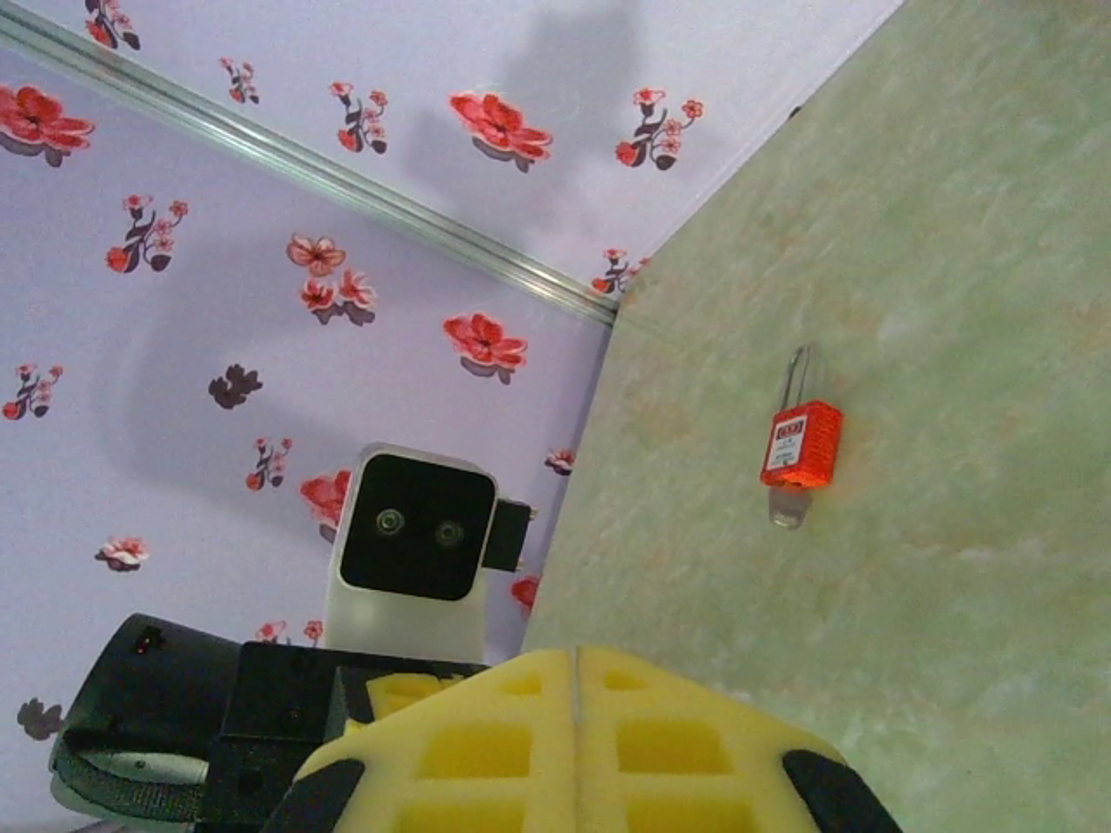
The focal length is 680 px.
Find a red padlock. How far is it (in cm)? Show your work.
Position in the image: (804, 441)
Edge pixels: (778, 413), (841, 427)
Size in the image = √((841 − 778)² + (427 − 413)²) = 65 px
Physical size ≈ 3.7 cm
Distance = focal length × physical size / size in the image = 680 × 3.7 / 65 = 38.7 cm
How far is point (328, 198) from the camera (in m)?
0.880
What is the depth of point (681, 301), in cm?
69.8
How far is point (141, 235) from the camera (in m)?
0.788
